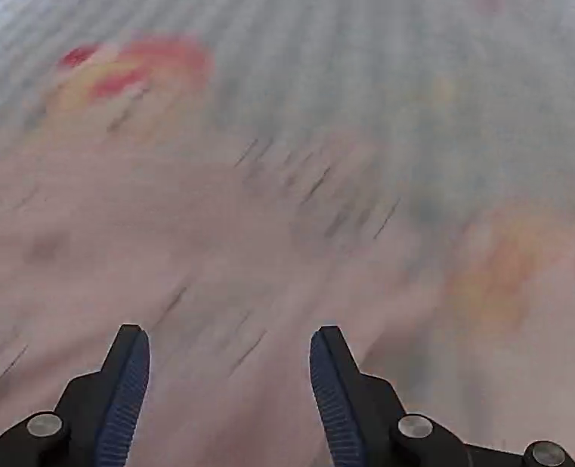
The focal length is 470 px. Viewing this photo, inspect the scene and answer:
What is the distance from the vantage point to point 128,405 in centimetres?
9.2

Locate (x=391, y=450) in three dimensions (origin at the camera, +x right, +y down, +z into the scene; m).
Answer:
(0.020, 0.039, 0.076)

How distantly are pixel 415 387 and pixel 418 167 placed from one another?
115 millimetres

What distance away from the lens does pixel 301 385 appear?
6.42 inches

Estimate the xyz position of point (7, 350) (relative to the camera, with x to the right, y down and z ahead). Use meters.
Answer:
(-0.114, 0.050, 0.162)

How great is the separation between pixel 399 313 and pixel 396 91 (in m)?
0.15

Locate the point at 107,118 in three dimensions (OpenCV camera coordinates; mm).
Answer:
(-106, -69, 256)

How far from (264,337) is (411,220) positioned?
3.56 inches

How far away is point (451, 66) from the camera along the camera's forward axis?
288 millimetres

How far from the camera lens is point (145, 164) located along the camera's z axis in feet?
0.77

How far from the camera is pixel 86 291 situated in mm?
182

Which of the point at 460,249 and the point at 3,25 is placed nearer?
the point at 460,249

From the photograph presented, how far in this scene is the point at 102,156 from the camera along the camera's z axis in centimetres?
23.7

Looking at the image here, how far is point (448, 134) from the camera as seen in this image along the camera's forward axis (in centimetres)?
24.9

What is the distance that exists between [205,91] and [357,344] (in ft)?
0.58

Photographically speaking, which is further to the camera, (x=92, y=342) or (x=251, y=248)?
(x=251, y=248)

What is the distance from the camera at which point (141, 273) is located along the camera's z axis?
7.42 inches

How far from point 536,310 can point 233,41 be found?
254mm

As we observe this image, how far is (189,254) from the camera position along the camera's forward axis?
0.20 metres

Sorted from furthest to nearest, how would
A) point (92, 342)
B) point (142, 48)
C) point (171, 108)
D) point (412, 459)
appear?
point (142, 48) > point (171, 108) > point (92, 342) > point (412, 459)

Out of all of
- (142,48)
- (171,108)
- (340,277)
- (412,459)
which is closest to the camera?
(412,459)

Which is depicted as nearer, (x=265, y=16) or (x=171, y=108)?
(x=171, y=108)

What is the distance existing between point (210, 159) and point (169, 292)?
0.08 meters
